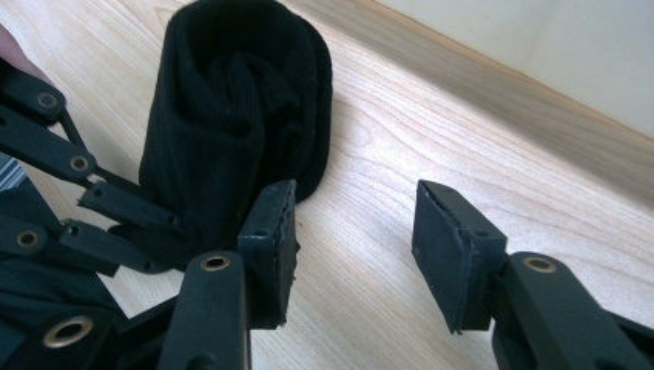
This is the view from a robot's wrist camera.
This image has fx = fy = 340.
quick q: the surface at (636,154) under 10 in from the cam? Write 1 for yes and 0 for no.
1
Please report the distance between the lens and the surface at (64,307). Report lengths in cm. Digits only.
22.9
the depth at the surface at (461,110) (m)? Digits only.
0.146
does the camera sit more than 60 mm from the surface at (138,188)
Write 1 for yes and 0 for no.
1
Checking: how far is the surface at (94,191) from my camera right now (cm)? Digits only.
11.9
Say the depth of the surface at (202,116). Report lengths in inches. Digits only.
4.8
